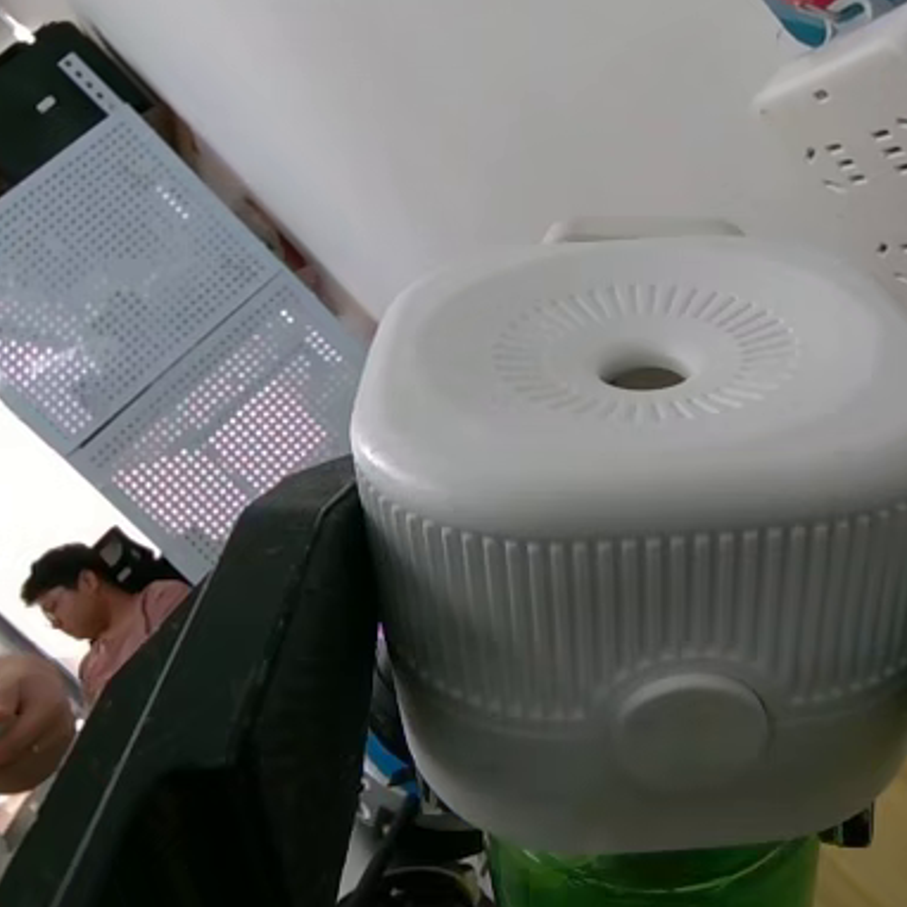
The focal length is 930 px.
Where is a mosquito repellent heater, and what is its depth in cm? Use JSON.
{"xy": [663, 521], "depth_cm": 7.1}
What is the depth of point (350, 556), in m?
0.083
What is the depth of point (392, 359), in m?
0.090
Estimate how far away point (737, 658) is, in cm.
7.6
